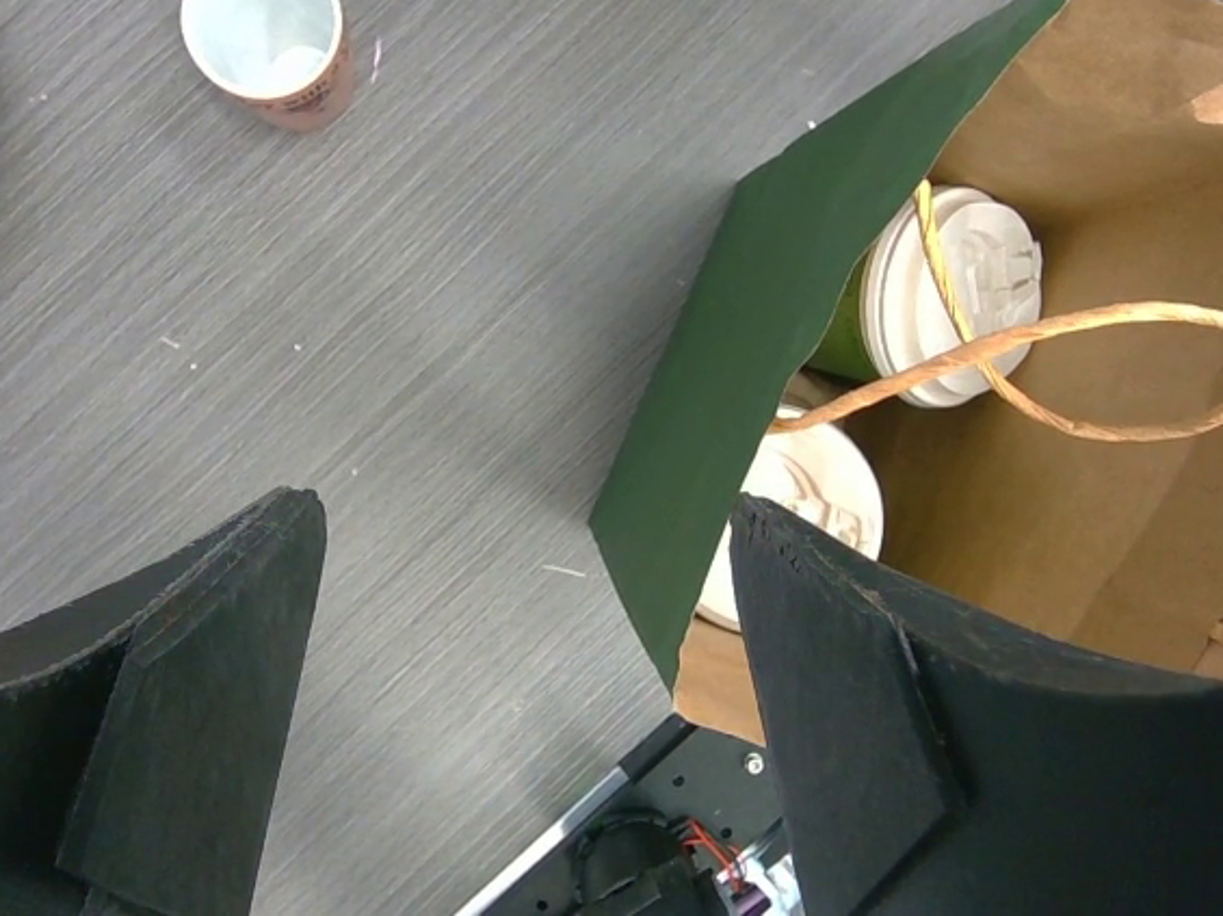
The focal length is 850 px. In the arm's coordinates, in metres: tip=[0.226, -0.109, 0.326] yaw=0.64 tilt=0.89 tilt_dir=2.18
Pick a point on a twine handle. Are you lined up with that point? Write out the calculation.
Twine handle: pixel (981, 351)
Where the gripper would land if it went straight down: (509, 443)
Gap right in the image ≈ 0.118 m
Gap up in the image ≈ 0.032 m
Image right, in the arm's axes = (cos(yaw), sin(yaw)) = (cos(0.64), sin(0.64)) = (0.802, 0.597)
Image up, in the arm's axes = (-sin(yaw), cos(yaw)) = (-0.597, 0.802)
Move = gap right × image right + gap up × image up = 0.118 × (0.802, 0.597) + 0.032 × (-0.597, 0.802) = (0.076, 0.096) m
New position = tip + move = (0.226, -0.109) + (0.076, 0.096) = (0.302, -0.013) m
Length of the move = √(0.076² + 0.096²) = 0.122 m
Lined up (within 0.02 m)? 0.122 ≥ 0.02, so no
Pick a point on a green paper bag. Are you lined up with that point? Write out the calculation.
Green paper bag: pixel (1083, 105)
Where the gripper would land if it went straight down: (509, 443)
Gap right in the image ≈ 0.171 m
Gap up in the image ≈ 0.109 m
Image right, in the arm's axes = (cos(yaw), sin(yaw)) = (cos(0.64), sin(0.64)) = (0.802, 0.597)
Image up, in the arm's axes = (-sin(yaw), cos(yaw)) = (-0.597, 0.802)
Move = gap right × image right + gap up × image up = 0.171 × (0.802, 0.597) + 0.109 × (-0.597, 0.802) = (0.072, 0.190) m
New position = tip + move = (0.226, -0.109) + (0.072, 0.190) = (0.298, 0.081) m
Length of the move = √(0.072² + 0.190²) = 0.203 m
Lined up (within 0.02 m)? 0.203 ≥ 0.02, so no
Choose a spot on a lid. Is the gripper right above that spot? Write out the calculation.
Lid: pixel (812, 470)
Where the gripper would land if it went straight down: (509, 443)
Gap right in the image ≈ 0.112 m
Gap up in the image ≈ -0.005 m
Image right, in the arm's axes = (cos(yaw), sin(yaw)) = (cos(0.64), sin(0.64)) = (0.802, 0.597)
Image up, in the arm's axes = (-sin(yaw), cos(yaw)) = (-0.597, 0.802)
Move = gap right × image right + gap up × image up = 0.112 × (0.802, 0.597) + (-0.005) × (-0.597, 0.802) = (0.093, 0.063) m
New position = tip + move = (0.226, -0.109) + (0.093, 0.063) = (0.319, -0.046) m
Length of the move = √(0.093² + 0.063²) = 0.112 m
Lined up (within 0.02 m)? 0.112 ≥ 0.02, so no
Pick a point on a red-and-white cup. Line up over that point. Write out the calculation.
Red-and-white cup: pixel (265, 29)
Where the gripper would land if it went straight down: (509, 443)
Gap right in the image ≈ -0.121 m
Gap up in the image ≈ 0.206 m
Image right, in the arm's axes = (cos(yaw), sin(yaw)) = (cos(0.64), sin(0.64)) = (0.802, 0.597)
Image up, in the arm's axes = (-sin(yaw), cos(yaw)) = (-0.597, 0.802)
Move = gap right × image right + gap up × image up = -0.121 × (0.802, 0.597) + 0.206 × (-0.597, 0.802) = (-0.220, 0.093) m
New position = tip + move = (0.226, -0.109) + (-0.220, 0.093) = (0.006, -0.016) m
Length of the move = √((-0.220)² + 0.093²) = 0.239 m
Lined up before moving (within 0.02 m)? 0.239 ≥ 0.02, so no
